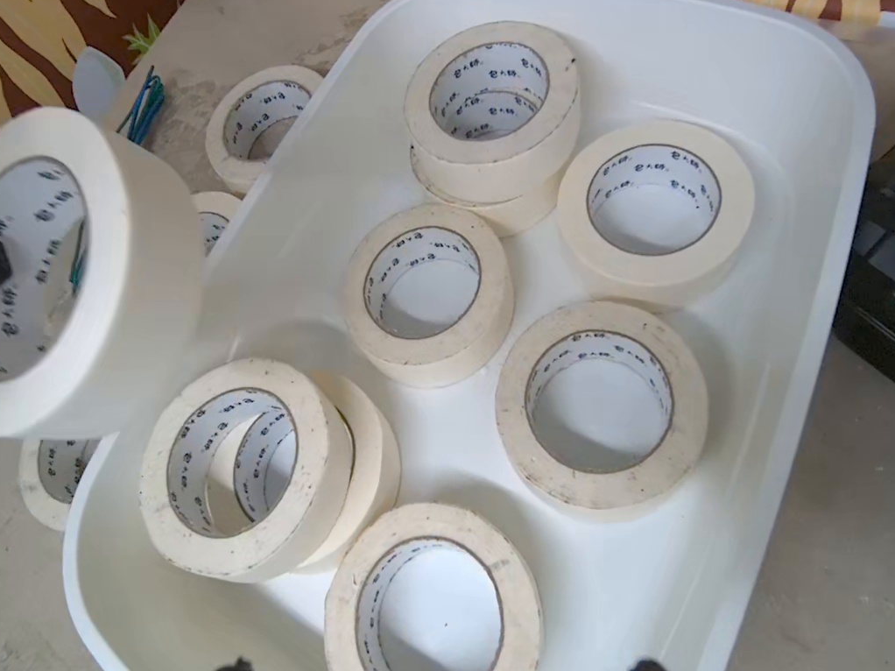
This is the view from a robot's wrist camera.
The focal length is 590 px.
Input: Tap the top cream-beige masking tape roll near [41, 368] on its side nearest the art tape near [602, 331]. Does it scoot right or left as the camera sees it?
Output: Left.
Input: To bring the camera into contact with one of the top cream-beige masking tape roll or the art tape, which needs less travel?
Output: The top cream-beige masking tape roll.
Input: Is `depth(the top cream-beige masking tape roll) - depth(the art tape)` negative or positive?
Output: Negative.
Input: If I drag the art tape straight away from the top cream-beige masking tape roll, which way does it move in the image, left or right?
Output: Right.
